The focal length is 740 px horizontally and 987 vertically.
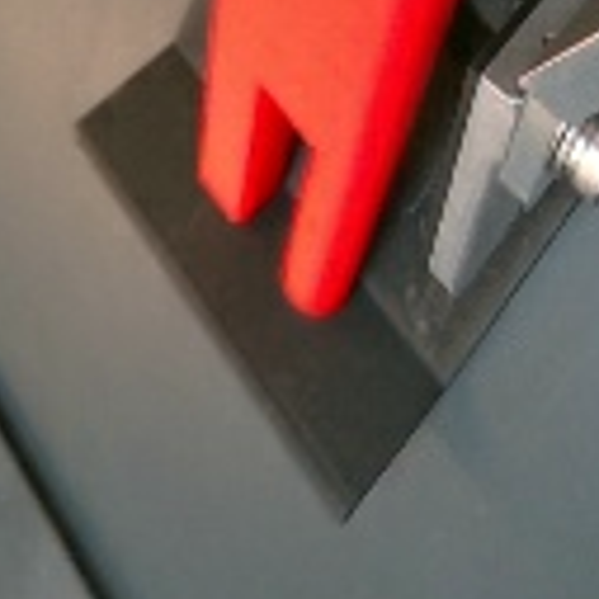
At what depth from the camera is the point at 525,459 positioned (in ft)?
0.690

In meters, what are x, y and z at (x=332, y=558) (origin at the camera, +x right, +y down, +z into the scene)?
(0.010, 0.062, 0.244)

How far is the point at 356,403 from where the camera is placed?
20.6 cm

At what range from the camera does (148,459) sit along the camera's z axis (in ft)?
0.907

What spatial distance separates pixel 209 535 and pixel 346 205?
131mm

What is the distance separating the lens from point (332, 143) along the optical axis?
163 mm

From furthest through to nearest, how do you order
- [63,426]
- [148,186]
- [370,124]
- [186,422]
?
[63,426], [186,422], [148,186], [370,124]

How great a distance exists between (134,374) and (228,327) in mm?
80

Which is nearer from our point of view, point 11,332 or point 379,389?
point 379,389

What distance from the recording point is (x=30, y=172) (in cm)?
28.6

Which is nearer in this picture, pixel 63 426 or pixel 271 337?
pixel 271 337

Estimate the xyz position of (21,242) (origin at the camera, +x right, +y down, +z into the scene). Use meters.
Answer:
(-0.114, -0.017, 0.294)

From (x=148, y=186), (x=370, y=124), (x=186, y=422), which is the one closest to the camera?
(x=370, y=124)

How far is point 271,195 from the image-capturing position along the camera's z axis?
8.64 inches

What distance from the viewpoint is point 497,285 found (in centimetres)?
19.9

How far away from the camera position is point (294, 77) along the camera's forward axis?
162 mm

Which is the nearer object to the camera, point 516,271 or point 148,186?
point 516,271

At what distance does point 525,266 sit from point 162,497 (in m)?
0.149

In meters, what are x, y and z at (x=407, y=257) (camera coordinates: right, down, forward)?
(0.030, -0.009, 0.210)

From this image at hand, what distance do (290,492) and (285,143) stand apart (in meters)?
0.091

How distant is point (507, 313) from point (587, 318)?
0.020m

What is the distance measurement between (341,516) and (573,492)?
0.063 meters

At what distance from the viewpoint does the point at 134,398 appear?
27.6 centimetres
